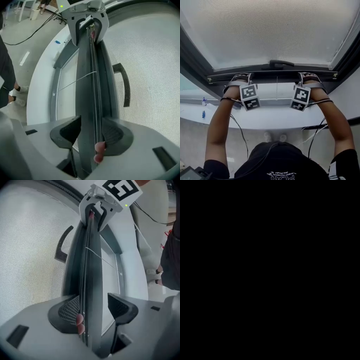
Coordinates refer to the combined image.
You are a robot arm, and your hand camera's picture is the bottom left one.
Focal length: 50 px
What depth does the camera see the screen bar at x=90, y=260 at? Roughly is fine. approximately 0.12 meters
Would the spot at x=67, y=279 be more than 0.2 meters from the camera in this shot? no
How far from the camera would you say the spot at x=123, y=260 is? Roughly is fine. approximately 0.74 meters
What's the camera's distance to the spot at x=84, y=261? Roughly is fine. approximately 0.11 meters
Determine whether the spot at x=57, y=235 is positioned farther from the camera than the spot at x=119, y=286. no
